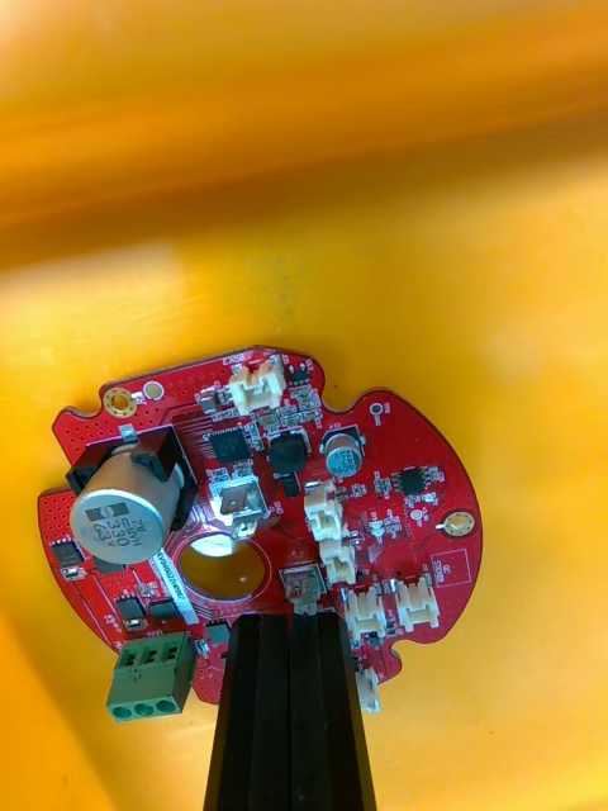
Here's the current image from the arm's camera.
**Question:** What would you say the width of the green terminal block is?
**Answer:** 0.018 meters

